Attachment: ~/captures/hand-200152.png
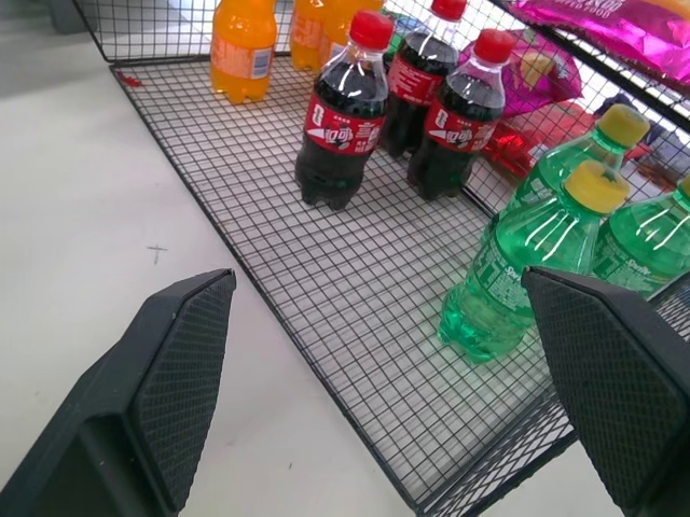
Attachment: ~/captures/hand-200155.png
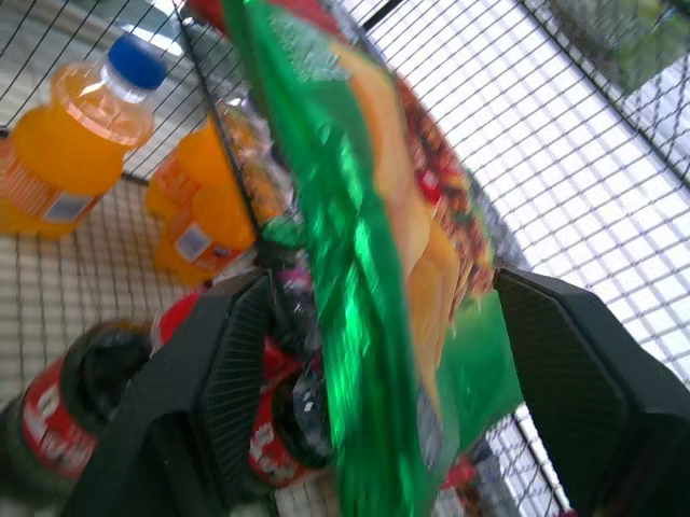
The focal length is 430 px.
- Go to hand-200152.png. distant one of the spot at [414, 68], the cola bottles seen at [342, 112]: spot at [414, 68]
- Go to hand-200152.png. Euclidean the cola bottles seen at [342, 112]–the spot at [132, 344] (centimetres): 27.7
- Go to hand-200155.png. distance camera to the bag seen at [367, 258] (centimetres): 8.3
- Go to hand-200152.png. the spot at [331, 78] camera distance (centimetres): 31.0
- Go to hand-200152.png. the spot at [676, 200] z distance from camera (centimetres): 28.6
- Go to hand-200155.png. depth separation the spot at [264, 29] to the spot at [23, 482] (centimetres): 8.8
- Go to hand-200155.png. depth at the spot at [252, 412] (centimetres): 8.1
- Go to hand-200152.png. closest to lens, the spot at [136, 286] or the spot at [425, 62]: spot at [136, 286]
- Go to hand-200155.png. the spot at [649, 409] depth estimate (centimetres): 5.9
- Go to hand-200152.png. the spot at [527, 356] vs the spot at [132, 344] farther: spot at [527, 356]
